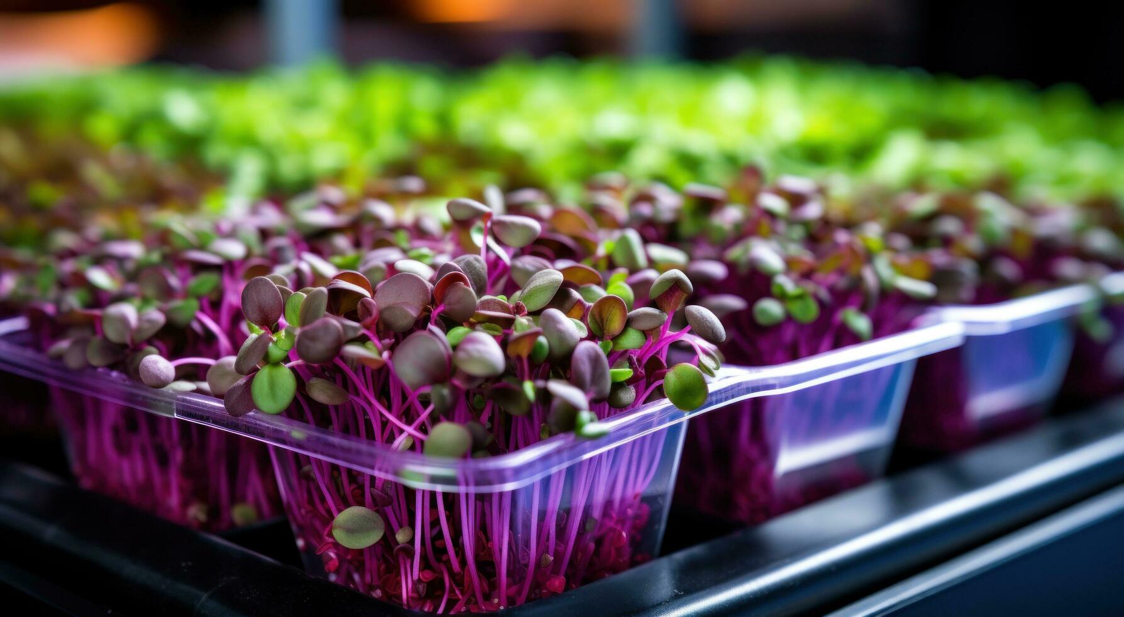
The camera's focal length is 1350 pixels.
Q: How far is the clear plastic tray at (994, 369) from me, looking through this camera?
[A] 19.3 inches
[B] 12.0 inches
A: [A] 19.3 inches
